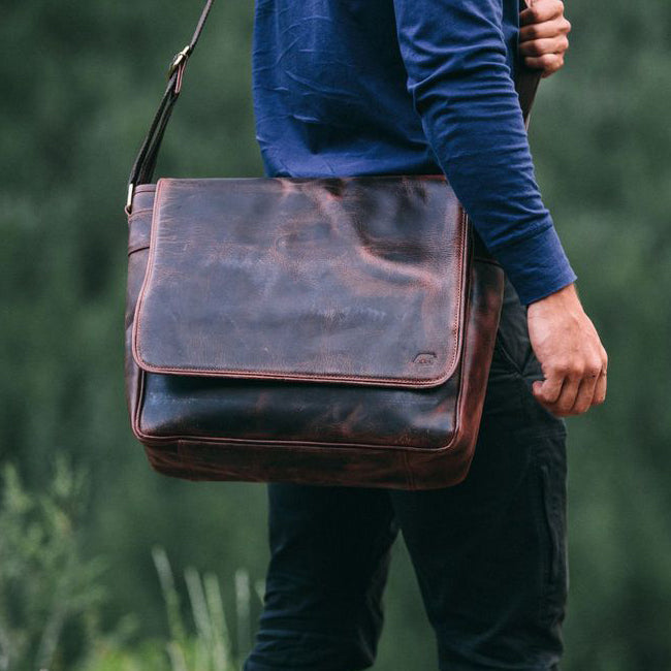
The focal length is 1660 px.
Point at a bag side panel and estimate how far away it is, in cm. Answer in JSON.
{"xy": [134, 285], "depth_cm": 185.6}
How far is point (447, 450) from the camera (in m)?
1.686
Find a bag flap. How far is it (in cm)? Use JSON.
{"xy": [304, 279], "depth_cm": 177.1}
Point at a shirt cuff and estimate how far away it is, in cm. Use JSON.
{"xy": [536, 265], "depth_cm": 168.2}
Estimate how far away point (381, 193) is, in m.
1.785
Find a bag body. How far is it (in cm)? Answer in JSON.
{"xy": [309, 330], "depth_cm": 175.1}
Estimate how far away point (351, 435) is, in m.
1.713
